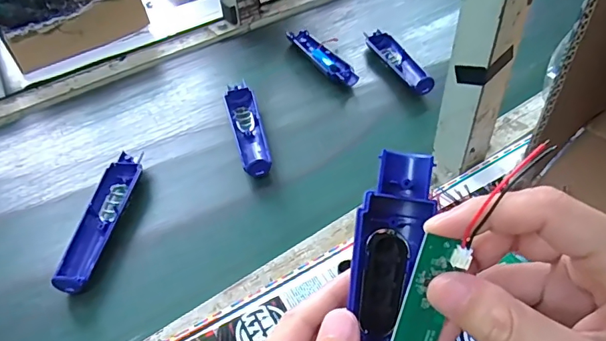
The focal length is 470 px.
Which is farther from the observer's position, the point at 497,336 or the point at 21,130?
the point at 21,130

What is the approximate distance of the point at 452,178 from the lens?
488 mm

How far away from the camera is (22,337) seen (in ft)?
1.275

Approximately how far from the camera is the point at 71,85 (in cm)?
66.3

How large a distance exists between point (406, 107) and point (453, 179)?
0.158 meters

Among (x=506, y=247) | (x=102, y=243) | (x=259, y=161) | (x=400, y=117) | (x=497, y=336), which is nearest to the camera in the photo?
(x=497, y=336)

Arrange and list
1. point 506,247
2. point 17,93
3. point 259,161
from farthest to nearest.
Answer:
point 17,93 > point 259,161 > point 506,247

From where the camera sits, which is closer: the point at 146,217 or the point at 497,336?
the point at 497,336

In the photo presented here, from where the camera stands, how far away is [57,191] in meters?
0.517

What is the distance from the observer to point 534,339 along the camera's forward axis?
16.8cm

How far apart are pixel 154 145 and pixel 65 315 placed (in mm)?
227

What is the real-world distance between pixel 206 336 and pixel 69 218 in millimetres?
222

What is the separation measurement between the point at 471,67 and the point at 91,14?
0.549m

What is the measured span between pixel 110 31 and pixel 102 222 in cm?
37.1

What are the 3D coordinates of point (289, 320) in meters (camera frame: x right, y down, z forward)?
(-0.007, 0.071, 0.222)

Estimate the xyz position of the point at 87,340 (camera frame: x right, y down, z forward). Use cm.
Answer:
(-18.0, 14.2, 39.1)

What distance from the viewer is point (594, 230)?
16.5 cm

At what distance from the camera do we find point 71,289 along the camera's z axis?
410 mm

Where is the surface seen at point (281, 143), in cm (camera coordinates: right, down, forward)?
(-2.5, -3.2, 54.9)

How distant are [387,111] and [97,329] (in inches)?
15.81

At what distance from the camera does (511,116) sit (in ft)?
1.837

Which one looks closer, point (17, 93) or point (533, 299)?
point (533, 299)

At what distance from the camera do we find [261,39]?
2.492 feet
